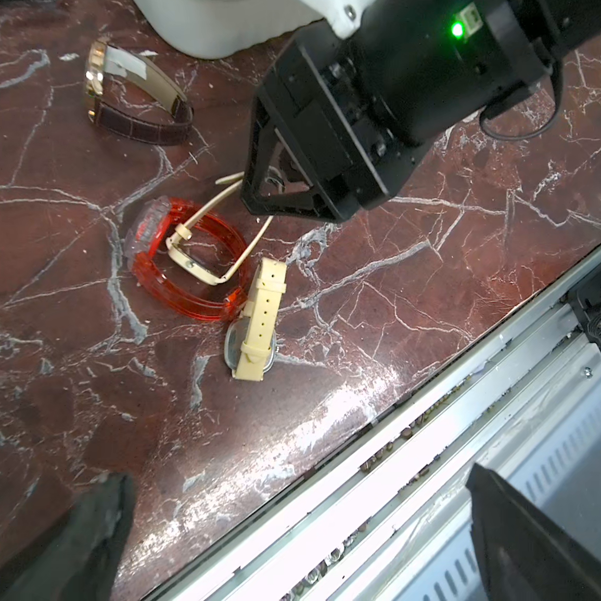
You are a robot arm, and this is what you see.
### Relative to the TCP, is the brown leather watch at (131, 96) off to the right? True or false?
false

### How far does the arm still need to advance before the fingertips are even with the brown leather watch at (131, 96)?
0.211 m

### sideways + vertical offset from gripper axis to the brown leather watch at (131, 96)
0.117 m left and 0.090 m up

